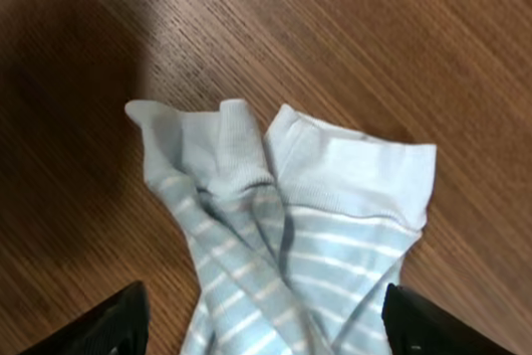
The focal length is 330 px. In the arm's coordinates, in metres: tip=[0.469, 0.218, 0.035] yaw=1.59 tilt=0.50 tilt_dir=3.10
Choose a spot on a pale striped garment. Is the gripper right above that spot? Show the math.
Pale striped garment: pixel (295, 204)
Going straight down, the gripper lands at: (271, 277)
Offset right in the image ~ 0.011 m
Offset up in the image ~ 0.027 m
Image right, in the arm's axes = (cos(yaw), sin(yaw)) = (cos(1.59), sin(1.59)) = (-0.019, 1.000)
Image up, in the arm's axes = (-sin(yaw), cos(yaw)) = (-1.000, -0.019)
Move = offset right * image right + offset up * image up = 0.011 * (-0.019, 1.000) + 0.027 * (-1.000, -0.019) = (-0.027, 0.010) m
New position = tip + move = (0.469, 0.218) + (-0.027, 0.010) = (0.442, 0.228) m
Length of the move = sqrt((-0.027)**2 + 0.010**2) = 0.029 m
Lined up (within 0.02 m)? 0.029 >= 0.02, so no
